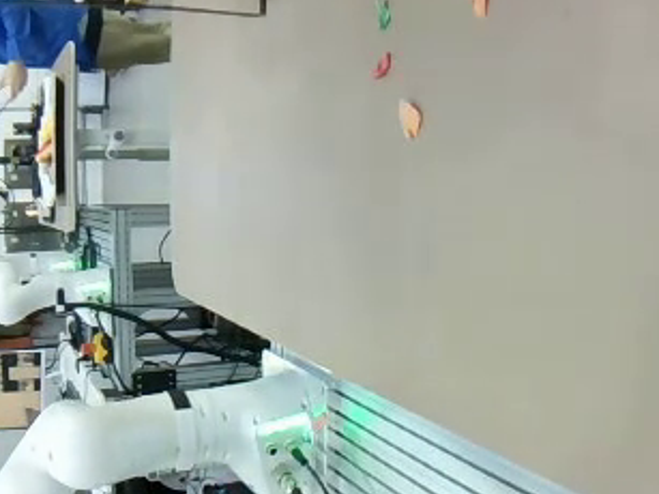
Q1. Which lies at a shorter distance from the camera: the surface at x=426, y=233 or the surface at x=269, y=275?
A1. The surface at x=426, y=233 is in front.

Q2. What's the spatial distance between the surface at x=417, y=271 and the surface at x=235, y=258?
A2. About 16 in apart.

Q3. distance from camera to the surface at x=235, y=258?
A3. About 39 in.

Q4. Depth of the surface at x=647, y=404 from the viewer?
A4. Its depth is about 16 in.

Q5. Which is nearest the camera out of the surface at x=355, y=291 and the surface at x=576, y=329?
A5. Going with the surface at x=576, y=329.

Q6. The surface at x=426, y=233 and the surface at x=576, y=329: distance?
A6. ~7 in

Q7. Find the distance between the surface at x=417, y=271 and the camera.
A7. It's 24 in away.

